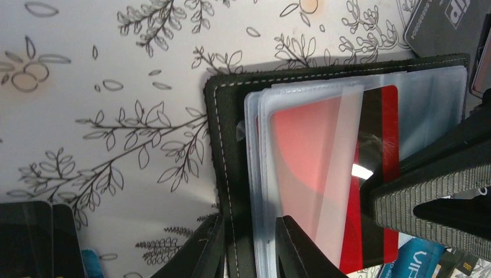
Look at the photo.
How far is the card holder at (227, 89) from my fingertips? -> 5.3 centimetres
